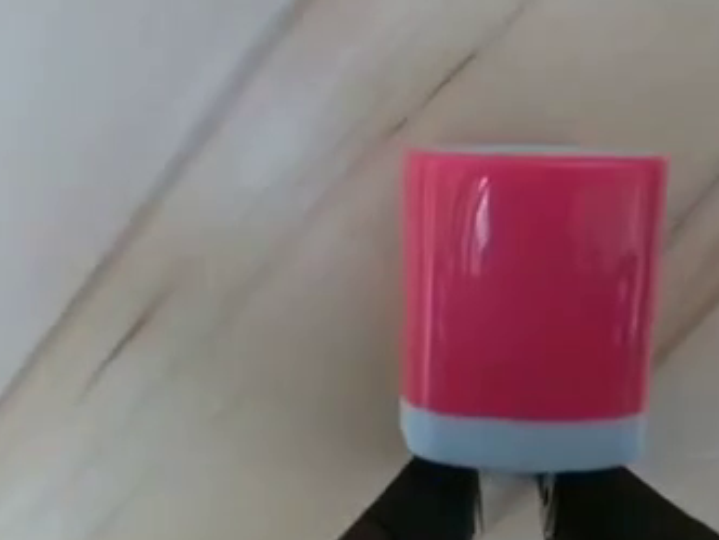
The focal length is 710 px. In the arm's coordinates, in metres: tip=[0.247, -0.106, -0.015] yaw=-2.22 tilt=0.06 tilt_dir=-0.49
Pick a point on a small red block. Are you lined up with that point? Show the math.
Small red block: at (531, 289)
Spot straight below the gripper: (509, 457)
Error right in the picture ≈ 0.000 m
Error up in the picture ≈ 0.031 m
Picture right, in the arm's axes = (cos(yaw), sin(yaw)) = (cos(-2.22), sin(-2.22)) = (-0.605, -0.797)
Picture up, in the arm's axes = (-sin(yaw), cos(yaw)) = (0.797, -0.605)
Move = error right · picture right + error up · picture up = 0.000 · (-0.605, -0.797) + 0.031 · (0.797, -0.605) = (0.025, -0.019) m
Target = tip + move = (0.247, -0.106) + (0.025, -0.019) = (0.272, -0.125) m
Distance to move = √(0.025² + (-0.019)²) = 0.031 m
Lined up (within 0.02 m)? 0.031 ≥ 0.02, so no
